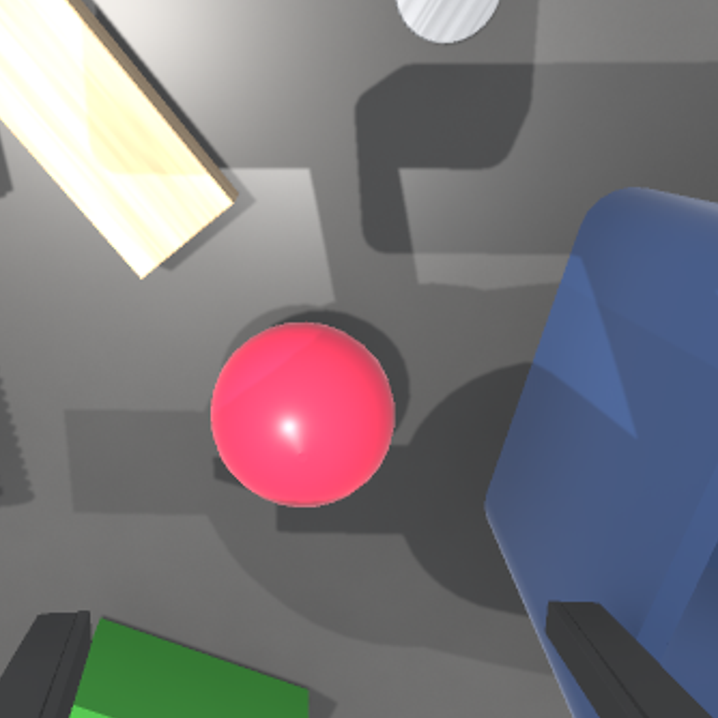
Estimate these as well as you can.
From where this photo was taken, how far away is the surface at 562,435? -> 158 millimeters.
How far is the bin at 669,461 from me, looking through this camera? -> 121 millimeters.
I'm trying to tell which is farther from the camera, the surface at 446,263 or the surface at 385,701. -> The surface at 385,701.
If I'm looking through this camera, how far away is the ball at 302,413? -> 140 millimeters.
